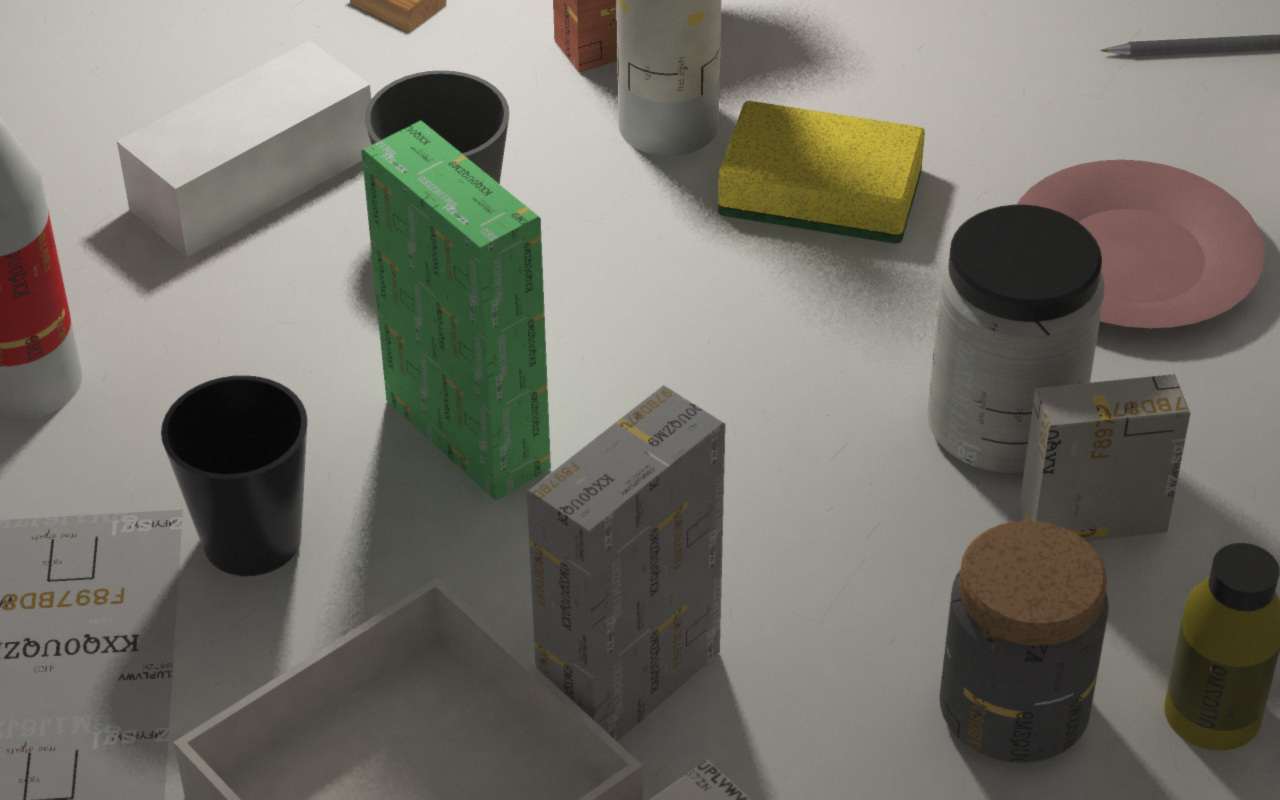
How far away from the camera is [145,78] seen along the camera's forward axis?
164.6 centimetres

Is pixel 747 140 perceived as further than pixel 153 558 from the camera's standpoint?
Yes

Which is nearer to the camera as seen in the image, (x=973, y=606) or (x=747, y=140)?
(x=973, y=606)

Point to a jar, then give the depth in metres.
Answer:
[1010,328], 1.330 metres

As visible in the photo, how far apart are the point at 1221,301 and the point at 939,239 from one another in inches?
6.43

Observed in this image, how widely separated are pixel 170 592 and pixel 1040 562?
435 millimetres

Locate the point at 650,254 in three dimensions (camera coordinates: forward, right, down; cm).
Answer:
(152.9, 0.6, -8.2)

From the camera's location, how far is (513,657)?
4.152ft

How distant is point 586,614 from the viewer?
1.201 metres

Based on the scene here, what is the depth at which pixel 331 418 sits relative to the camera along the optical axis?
1.437 meters

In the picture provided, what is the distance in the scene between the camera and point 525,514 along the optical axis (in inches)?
54.60

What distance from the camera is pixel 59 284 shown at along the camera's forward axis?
140.5 cm

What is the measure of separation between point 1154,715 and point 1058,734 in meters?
0.063

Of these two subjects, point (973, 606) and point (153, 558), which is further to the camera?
point (153, 558)

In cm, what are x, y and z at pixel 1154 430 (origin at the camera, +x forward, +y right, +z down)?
(132.0, 25.2, 1.5)

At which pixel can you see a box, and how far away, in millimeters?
(459,307), 1318 millimeters

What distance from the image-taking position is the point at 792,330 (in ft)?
4.868

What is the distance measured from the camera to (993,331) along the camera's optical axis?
1333mm

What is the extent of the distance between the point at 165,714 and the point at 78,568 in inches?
4.30
